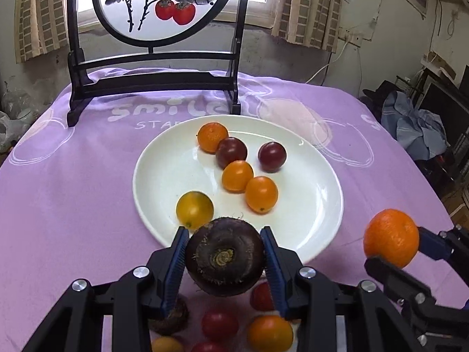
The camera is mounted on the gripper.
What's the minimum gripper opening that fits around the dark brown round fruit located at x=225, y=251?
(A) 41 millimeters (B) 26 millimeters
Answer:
(A)
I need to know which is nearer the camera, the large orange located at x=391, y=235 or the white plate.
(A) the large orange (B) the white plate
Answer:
(A)
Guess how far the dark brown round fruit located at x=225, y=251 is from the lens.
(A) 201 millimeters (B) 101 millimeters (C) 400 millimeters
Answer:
(B)
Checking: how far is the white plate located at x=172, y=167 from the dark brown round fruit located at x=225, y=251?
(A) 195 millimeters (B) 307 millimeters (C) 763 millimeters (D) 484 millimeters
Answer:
(A)
